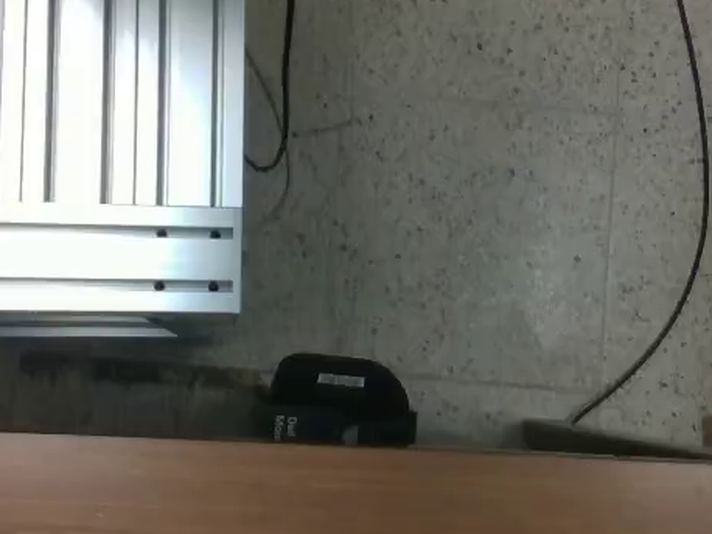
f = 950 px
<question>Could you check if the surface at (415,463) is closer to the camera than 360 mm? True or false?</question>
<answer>False.</answer>
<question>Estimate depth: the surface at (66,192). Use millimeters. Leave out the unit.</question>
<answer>515</answer>
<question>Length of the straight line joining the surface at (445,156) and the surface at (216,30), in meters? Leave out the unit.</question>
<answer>0.816</answer>
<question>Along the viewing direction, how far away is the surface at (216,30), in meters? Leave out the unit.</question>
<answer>0.542</answer>
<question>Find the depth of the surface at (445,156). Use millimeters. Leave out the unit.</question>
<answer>1332</answer>
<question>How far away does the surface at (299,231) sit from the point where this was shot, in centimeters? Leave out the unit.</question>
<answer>129.4</answer>
